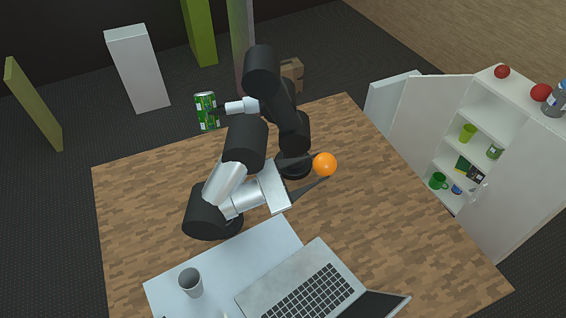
Q: What distance is the cup @ (191, 281) from the camera at (metres)? Answer in a sentence.
A: The camera is 1.044 metres from the cup @ (191, 281).
Q: Under 0.7 metres from the camera, the laptop @ (316, 289)?
A: No
Q: Is the camera more than 2 metres away from point (292, 264)?
A: No
Q: Which is the closer of the two, point (151, 185) or the can @ (203, 110)? Tell me briefly.
A: Going with the can @ (203, 110).
